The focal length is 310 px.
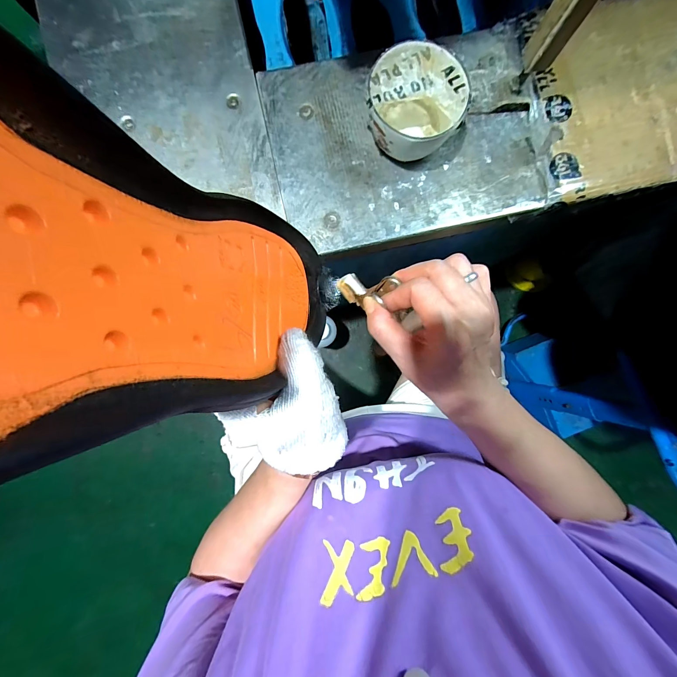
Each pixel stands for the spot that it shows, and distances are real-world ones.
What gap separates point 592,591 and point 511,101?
0.48 metres

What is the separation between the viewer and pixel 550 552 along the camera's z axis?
0.642ft

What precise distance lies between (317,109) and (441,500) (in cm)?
44.9

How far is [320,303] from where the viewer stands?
27.7cm

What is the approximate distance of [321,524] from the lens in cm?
23.1

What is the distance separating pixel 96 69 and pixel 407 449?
0.60 metres

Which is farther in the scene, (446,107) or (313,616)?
(446,107)

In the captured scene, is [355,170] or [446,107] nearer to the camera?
[446,107]

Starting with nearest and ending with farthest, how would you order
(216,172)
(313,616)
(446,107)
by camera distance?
(313,616)
(446,107)
(216,172)

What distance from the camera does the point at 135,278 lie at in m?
0.11

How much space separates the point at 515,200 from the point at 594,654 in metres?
0.41

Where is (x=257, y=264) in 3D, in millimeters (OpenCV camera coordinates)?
(-53, -48, 201)

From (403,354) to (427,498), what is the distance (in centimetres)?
11.4

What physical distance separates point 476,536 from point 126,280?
0.802 feet

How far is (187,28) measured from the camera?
0.39m

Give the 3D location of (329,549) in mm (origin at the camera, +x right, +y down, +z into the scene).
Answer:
(-6, 148, 217)

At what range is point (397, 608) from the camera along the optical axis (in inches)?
7.27

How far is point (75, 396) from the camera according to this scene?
0.08 meters

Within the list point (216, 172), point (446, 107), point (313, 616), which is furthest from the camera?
point (216, 172)

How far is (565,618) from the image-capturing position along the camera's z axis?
16.4 centimetres

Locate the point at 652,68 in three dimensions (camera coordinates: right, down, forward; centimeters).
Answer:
(41.0, -35.2, 40.3)

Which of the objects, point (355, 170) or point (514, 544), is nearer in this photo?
point (514, 544)

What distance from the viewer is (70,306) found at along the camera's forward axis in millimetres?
87
